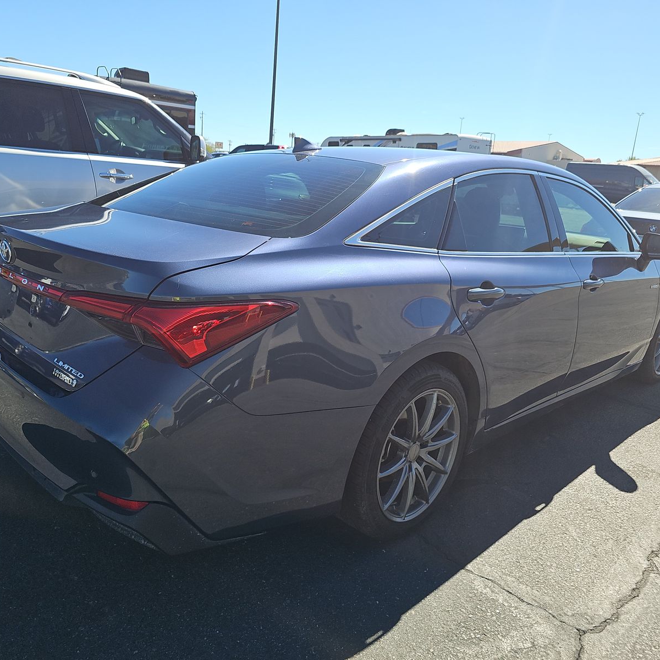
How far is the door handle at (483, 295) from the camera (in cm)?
212.4
